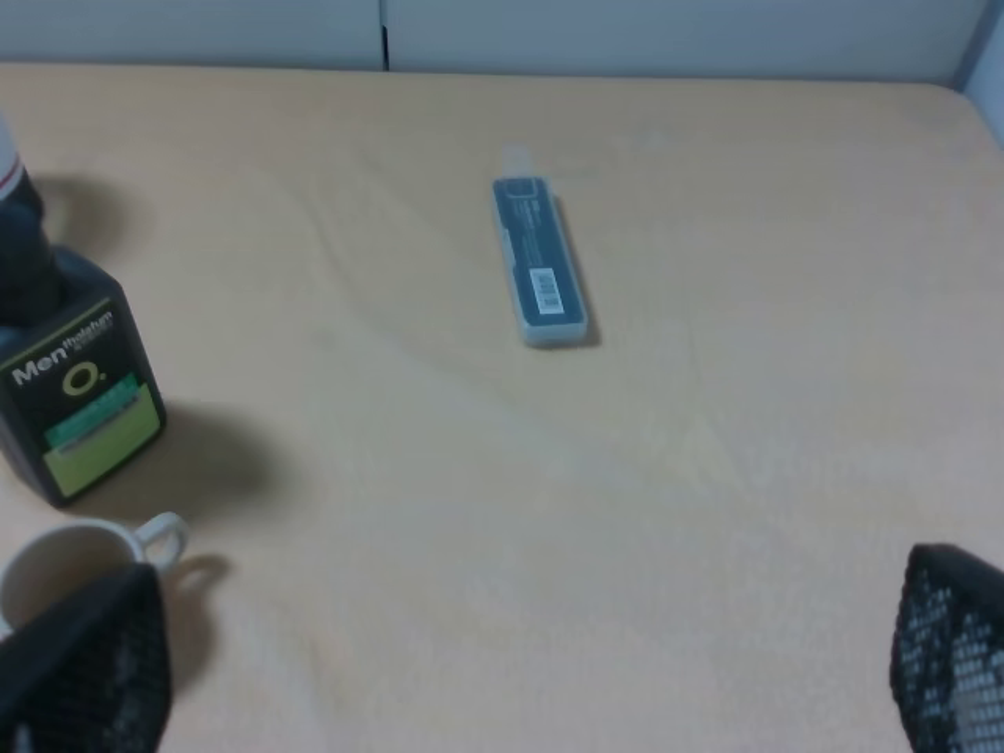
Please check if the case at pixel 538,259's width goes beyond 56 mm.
no
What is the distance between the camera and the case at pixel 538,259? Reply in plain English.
The estimated depth of the case at pixel 538,259 from the camera is 52.1 cm.
